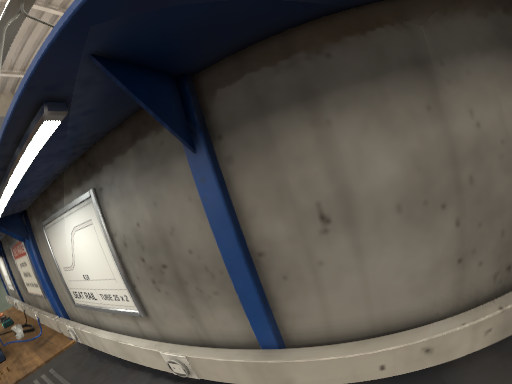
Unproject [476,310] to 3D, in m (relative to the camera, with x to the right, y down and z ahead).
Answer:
(0.346, 0.186, 0.240)

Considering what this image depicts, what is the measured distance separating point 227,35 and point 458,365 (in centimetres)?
67.2

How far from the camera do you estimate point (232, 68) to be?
1.100 feet

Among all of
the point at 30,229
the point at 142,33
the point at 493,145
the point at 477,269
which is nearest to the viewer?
the point at 142,33

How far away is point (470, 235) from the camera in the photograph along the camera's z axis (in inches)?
10.30

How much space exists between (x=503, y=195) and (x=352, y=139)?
0.865 feet

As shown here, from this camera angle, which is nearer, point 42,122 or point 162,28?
point 162,28

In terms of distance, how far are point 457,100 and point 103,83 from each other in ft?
1.594

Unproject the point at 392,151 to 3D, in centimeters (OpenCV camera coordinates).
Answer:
(18.1, -5.4, 28.6)

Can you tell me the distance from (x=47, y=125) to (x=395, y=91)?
475 mm

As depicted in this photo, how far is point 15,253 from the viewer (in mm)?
924

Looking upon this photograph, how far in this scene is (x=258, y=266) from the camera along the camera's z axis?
15.02 inches

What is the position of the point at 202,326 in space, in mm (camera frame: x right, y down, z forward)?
(-113, 283, 454)

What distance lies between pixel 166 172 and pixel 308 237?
0.260m

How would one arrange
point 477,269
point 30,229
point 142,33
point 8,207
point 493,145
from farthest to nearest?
1. point 30,229
2. point 8,207
3. point 477,269
4. point 493,145
5. point 142,33

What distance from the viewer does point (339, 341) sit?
36.0cm

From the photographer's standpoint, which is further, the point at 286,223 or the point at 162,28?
the point at 286,223

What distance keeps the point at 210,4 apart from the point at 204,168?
225 millimetres

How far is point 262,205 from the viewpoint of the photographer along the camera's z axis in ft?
1.181

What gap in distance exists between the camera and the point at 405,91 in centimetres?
26.4

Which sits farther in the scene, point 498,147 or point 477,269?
point 477,269

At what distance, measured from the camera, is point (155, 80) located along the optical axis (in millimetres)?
296

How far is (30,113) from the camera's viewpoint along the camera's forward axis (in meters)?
0.225
